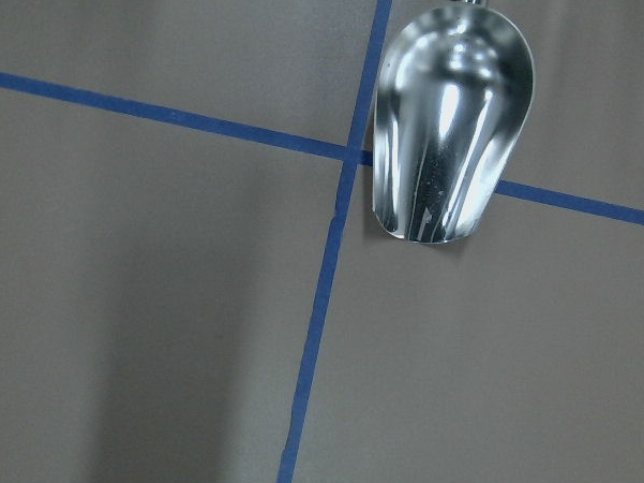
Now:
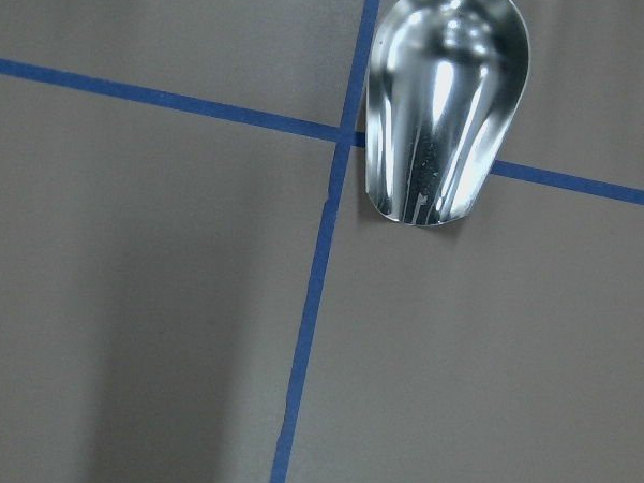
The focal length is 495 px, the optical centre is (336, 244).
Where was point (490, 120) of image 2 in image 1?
[494, 142]
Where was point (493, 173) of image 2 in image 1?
[497, 192]
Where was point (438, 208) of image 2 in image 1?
[443, 226]
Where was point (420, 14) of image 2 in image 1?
[427, 38]
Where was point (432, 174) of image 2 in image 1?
[437, 193]
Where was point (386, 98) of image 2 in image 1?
[393, 117]
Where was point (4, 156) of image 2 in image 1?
[17, 170]
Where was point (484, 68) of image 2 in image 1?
[489, 91]
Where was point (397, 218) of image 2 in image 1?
[402, 235]
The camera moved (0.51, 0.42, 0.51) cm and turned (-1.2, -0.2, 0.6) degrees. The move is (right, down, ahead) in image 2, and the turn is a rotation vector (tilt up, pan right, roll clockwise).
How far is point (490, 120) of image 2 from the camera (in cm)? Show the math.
Match in image 1: (494, 142)
Lens distortion: small
Corrected for the turn = (494, 142) rotated by (1.2, 0.2, -0.6) degrees = (495, 129)
Shift in y = 129 - 120 = 9 px, too small to triangulate
Estimated depth: about 30.1 cm
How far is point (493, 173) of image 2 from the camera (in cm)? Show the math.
Match in image 1: (497, 192)
Lens distortion: small
Corrected for the turn = (497, 192) rotated by (1.2, 0.2, -0.6) degrees = (499, 180)
Shift in y = 180 - 173 = 7 px, too small to triangulate
Estimated depth: about 33.7 cm
